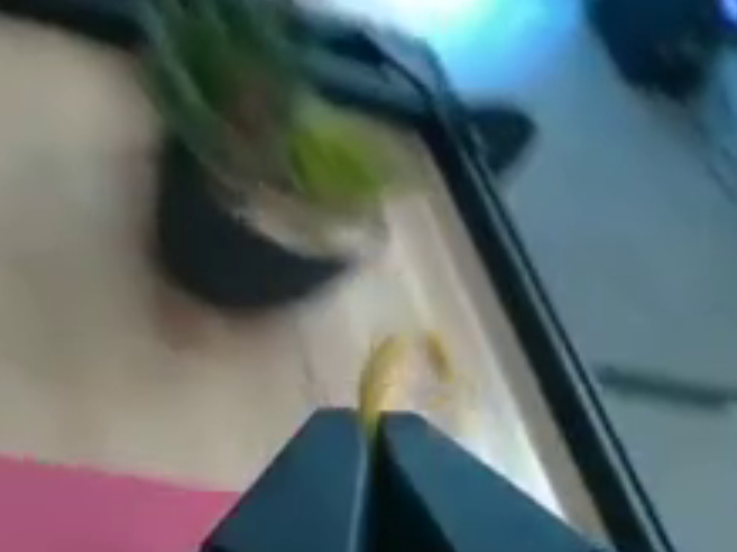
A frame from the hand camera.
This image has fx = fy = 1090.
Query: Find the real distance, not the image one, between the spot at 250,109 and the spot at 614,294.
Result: 219.2 cm
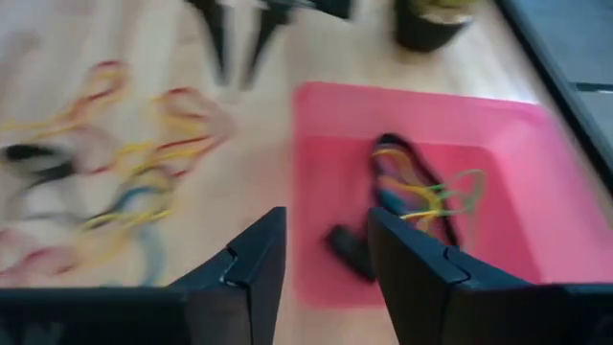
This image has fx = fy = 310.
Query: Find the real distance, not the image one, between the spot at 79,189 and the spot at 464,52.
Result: 48.9 cm
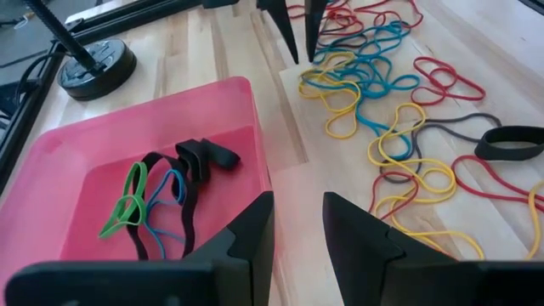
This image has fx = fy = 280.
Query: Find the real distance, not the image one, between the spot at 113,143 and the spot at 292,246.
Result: 24.7 cm
